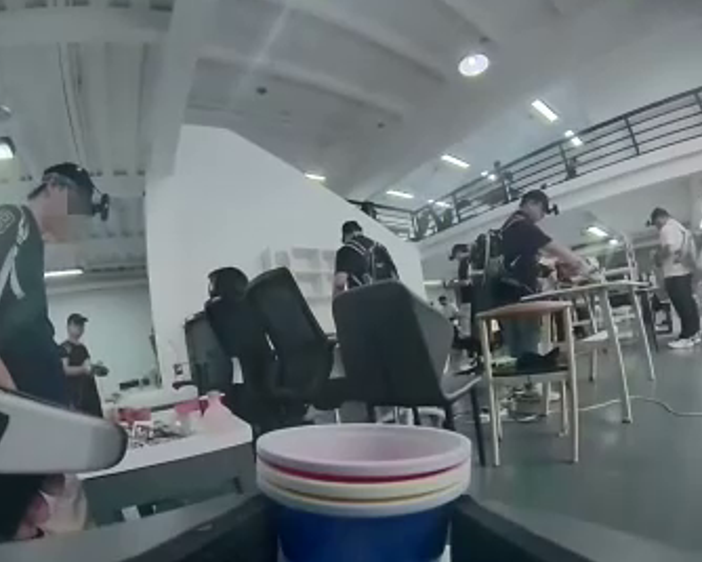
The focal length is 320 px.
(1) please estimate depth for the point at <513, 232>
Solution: 205.3 centimeters
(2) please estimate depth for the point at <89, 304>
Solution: 453.5 centimeters
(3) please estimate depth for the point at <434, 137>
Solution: 706.9 centimeters
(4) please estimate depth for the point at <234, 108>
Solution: 638.1 centimeters
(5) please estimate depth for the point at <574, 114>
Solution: 492.6 centimeters
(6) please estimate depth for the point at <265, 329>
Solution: 161.4 centimeters
